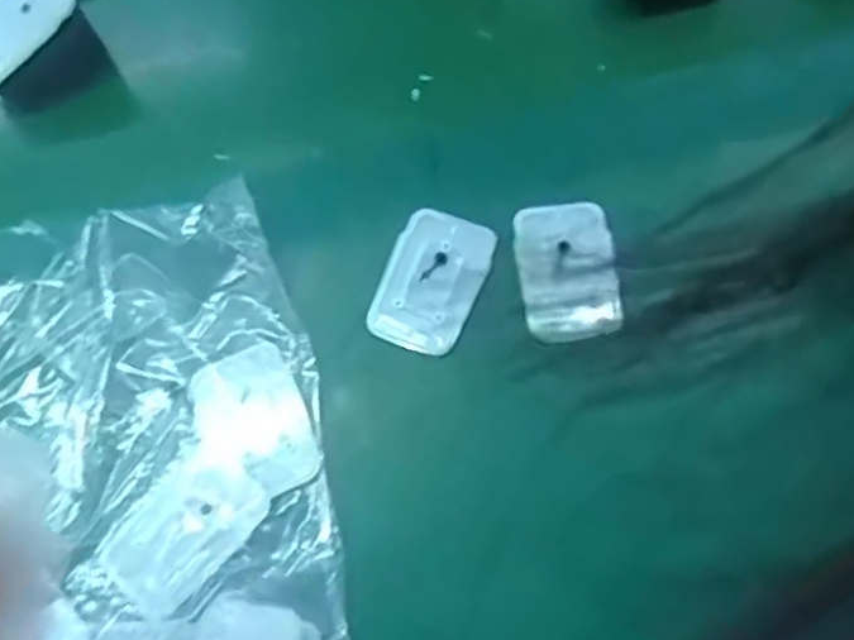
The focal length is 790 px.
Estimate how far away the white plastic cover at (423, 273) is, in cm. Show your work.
Edge pixels: (458, 217), (405, 349)
Real size ≈ 6.8 cm
Size in the image = sqrt((458 - 405)^2 + (349 - 217)^2) = 142 px
Depth = focal length * real size / size in the image = 790 * 6.8 / 142 = 37.8 cm
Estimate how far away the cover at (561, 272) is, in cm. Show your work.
Edge pixels: (557, 205), (577, 340)
Real size ≈ 6.5 cm
Size in the image = sqrt((577 - 557)^2 + (340 - 205)^2) = 136 px
Depth = focal length * real size / size in the image = 790 * 6.5 / 136 = 37.8 cm
